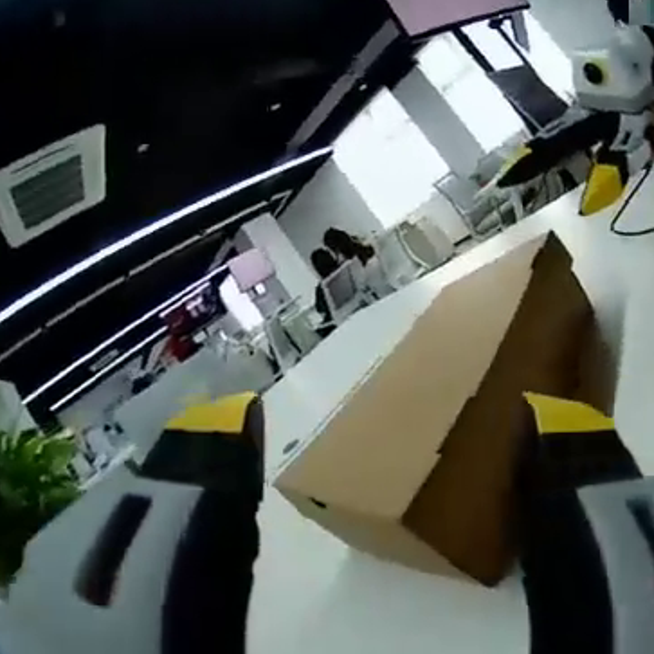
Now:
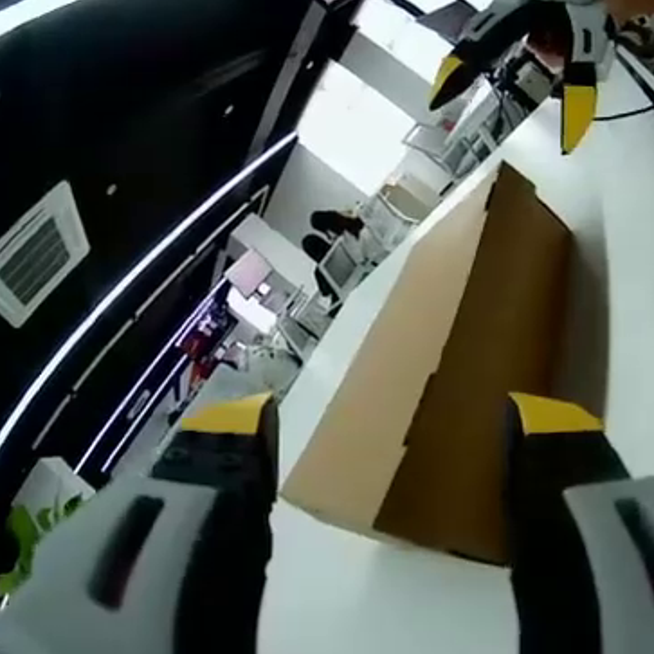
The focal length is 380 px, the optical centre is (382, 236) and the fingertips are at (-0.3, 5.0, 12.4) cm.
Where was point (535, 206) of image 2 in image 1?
[569, 278]
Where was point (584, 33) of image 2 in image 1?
[626, 132]
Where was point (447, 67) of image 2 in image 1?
[521, 152]
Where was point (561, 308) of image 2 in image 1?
[571, 376]
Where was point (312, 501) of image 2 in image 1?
[317, 495]
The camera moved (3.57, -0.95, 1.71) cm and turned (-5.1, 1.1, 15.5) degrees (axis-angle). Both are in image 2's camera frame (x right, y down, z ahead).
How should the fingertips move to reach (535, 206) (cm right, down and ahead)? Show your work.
Match in image 1: (569, 278)
Lens distortion: too large to triangulate
Depth ≈ 31.7 cm
Right of the camera ≈ 13.6 cm
Down from the camera ≈ -2.7 cm
From the fingertips = (right, down, depth) − fingertips = (13.6, -2.7, 31.7) − (-0.3, 5.0, 12.4) = (13.9, -7.7, 19.3) cm
Between the fingers? no
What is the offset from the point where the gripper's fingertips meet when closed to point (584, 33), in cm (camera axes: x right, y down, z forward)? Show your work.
Match in image 1: (626, 132)
Lens distortion: too large to triangulate
Depth ≈ 22.2 cm
Right of the camera ≈ 14.9 cm
Down from the camera ≈ -15.0 cm
From the fingertips = (right, down, depth) − fingertips = (14.9, -15.0, 22.2) − (-0.3, 5.0, 12.4) = (15.2, -20.0, 9.8) cm
Between the fingers? no
